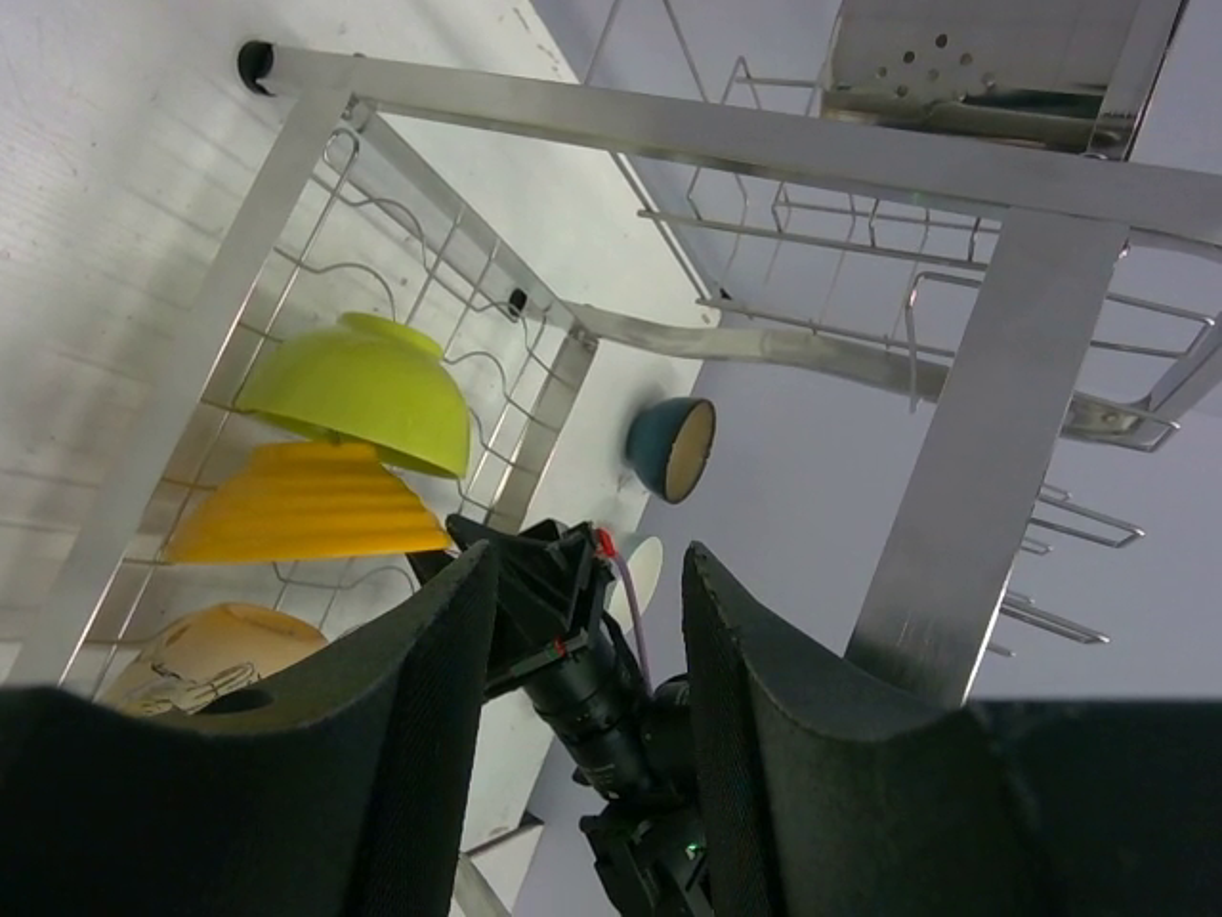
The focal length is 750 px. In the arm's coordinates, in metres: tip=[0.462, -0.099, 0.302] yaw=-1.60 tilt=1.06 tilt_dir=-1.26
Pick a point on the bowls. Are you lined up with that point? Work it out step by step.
Bowls: at (296, 505)
Spot straight below the gripper: left of the image
Gap right in the image ≈ 0.060 m
Gap up in the image ≈ -0.082 m
Image right, in the arm's axes = (cos(yaw), sin(yaw)) = (cos(-1.60), sin(-1.60)) = (-0.029, -1.000)
Image up, in the arm's axes = (-sin(yaw), cos(yaw)) = (1.000, -0.029)
Move = gap right × image right + gap up × image up = 0.060 × (-0.029, -1.000) + (-0.082) × (1.000, -0.029) = (-0.084, -0.058) m
Goal = tip + move = (0.462, -0.099) + (-0.084, -0.058) = (0.378, -0.157) m
Length of the move = √((-0.084)² + (-0.058)²) = 0.102 m
Lined up (within 0.02 m)? 0.102 ≥ 0.02, so no
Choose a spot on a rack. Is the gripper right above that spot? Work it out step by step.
Rack: at (993, 383)
Spot straight below the gripper: left of the image
Gap right in the image ≈ 0.109 m
Gap up in the image ≈ 0.016 m
Image right, in the arm's axes = (cos(yaw), sin(yaw)) = (cos(-1.60), sin(-1.60)) = (-0.029, -1.000)
Image up, in the arm's axes = (-sin(yaw), cos(yaw)) = (1.000, -0.029)
Move = gap right × image right + gap up × image up = 0.109 × (-0.029, -1.000) + 0.016 × (1.000, -0.029) = (0.013, -0.109) m
Goal = tip + move = (0.462, -0.099) + (0.013, -0.109) = (0.475, -0.208) m
Length of the move = √(0.013² + (-0.109)²) = 0.110 m
Lined up (within 0.02 m)? 0.110 ≥ 0.02, so no
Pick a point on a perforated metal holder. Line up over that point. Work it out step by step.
Perforated metal holder: at (955, 67)
Spot straight below the gripper: left of the image
Gap right in the image ≈ 0.177 m
Gap up in the image ≈ 0.086 m
Image right, in the arm's axes = (cos(yaw), sin(yaw)) = (cos(-1.60), sin(-1.60)) = (-0.029, -1.000)
Image up, in the arm's axes = (-sin(yaw), cos(yaw)) = (1.000, -0.029)
Move = gap right × image right + gap up × image up = 0.177 × (-0.029, -1.000) + 0.086 × (1.000, -0.029) = (0.081, -0.179) m
Goal = tip + move = (0.462, -0.099) + (0.081, -0.179) = (0.543, -0.278) m
Length of the move = √(0.081² + (-0.179)²) = 0.196 m
Lined up already (within 0.02 m)? 0.196 ≥ 0.02, so no
